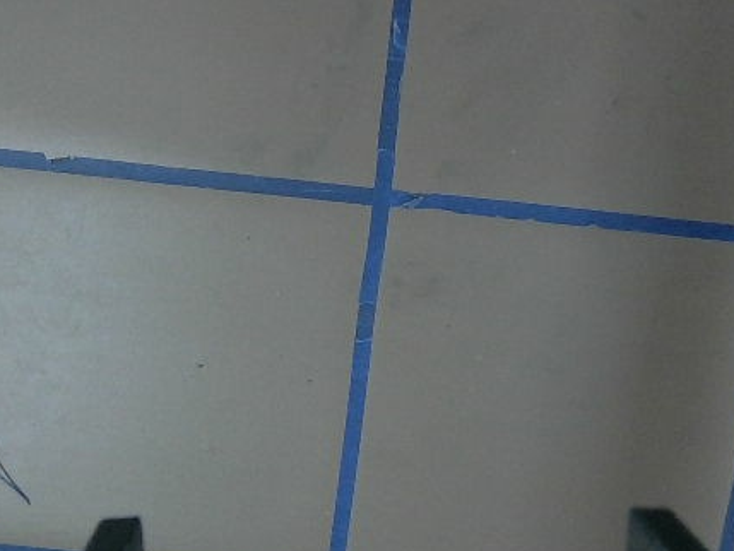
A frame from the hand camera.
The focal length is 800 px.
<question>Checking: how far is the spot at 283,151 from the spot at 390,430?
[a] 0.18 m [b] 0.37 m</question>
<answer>a</answer>
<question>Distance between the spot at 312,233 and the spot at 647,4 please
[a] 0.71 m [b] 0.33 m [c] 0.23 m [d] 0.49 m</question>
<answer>c</answer>
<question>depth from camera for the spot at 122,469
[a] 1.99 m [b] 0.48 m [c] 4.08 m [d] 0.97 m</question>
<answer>b</answer>
